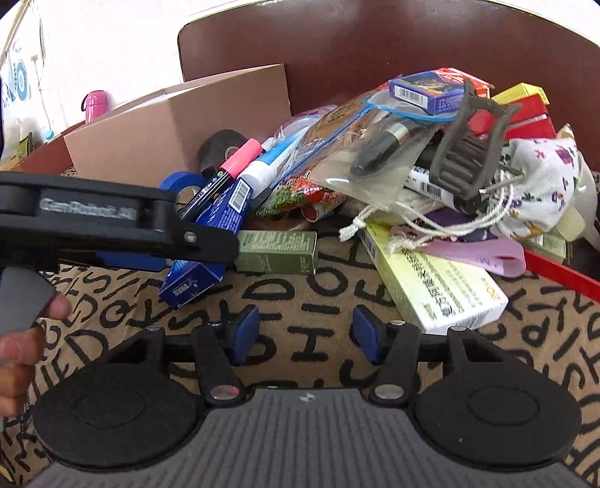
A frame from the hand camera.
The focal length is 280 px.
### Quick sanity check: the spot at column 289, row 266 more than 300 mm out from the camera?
Nope

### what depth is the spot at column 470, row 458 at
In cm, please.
3.3 cm

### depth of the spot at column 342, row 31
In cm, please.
34.0 cm

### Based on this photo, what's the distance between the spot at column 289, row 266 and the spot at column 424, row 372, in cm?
11.5 cm

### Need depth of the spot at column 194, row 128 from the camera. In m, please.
0.255 m

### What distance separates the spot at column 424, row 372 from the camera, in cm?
13.6 cm

